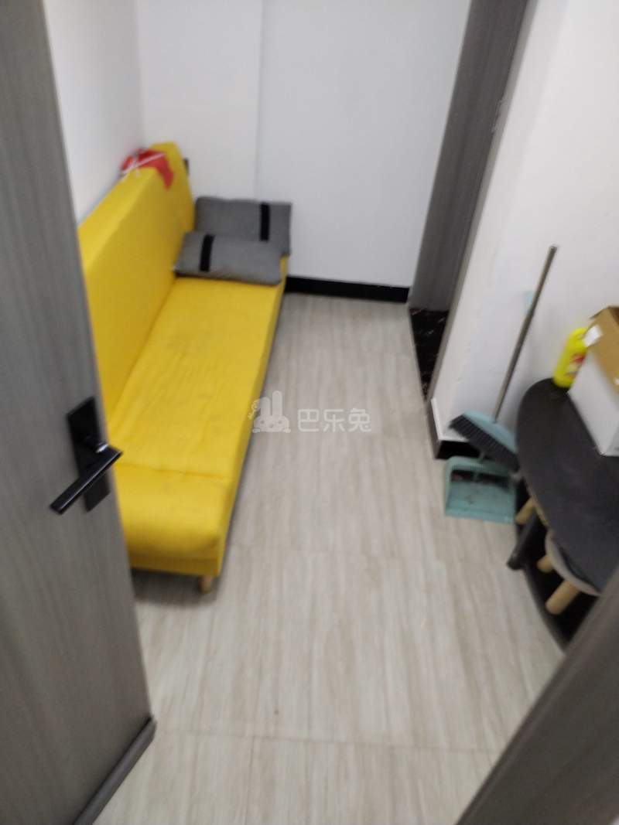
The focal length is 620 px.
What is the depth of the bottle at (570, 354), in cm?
208.7
